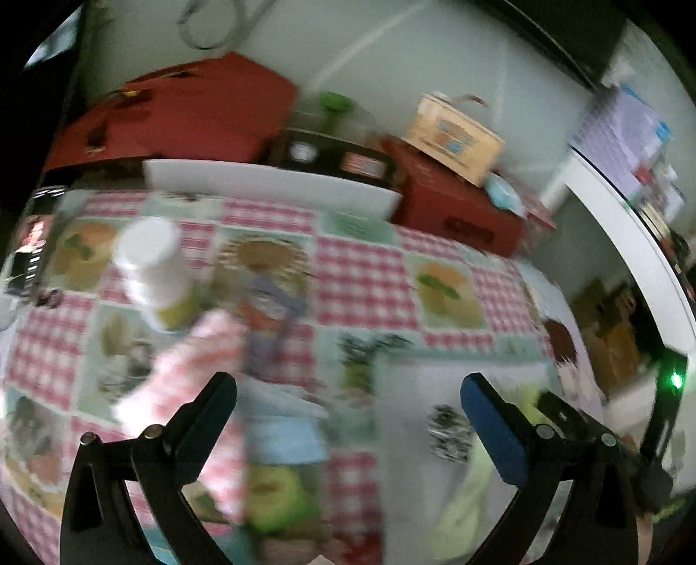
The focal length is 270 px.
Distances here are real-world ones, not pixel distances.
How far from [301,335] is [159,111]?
36.8 cm

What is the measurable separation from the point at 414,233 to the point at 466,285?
4.38 inches

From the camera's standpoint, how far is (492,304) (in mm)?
368

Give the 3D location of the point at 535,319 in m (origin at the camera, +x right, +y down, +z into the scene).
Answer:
(0.335, 0.037, 0.390)

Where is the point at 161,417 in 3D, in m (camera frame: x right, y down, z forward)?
(-0.120, 0.076, 0.129)

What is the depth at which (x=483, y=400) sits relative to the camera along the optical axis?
86 millimetres

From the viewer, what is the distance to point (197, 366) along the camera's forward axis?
0.15m

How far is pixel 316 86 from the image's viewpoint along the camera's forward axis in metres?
0.46

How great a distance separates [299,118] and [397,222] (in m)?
0.35

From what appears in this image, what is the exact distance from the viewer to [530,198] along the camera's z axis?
0.60 metres

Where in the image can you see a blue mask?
[287,439]

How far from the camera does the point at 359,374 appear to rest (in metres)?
0.25

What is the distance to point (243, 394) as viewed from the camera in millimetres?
179

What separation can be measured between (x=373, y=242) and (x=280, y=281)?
14.2cm

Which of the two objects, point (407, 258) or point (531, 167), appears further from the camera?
point (531, 167)

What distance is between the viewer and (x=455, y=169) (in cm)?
50.1

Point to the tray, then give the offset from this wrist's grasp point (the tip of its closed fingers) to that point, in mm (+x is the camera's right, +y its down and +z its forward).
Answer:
(392, 435), offset (41, 88, 86)

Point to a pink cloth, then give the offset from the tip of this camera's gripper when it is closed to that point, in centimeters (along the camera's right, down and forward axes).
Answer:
[183,370], offset (-10.5, 1.1, 1.4)

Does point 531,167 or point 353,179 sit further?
point 531,167

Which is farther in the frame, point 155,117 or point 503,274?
point 503,274
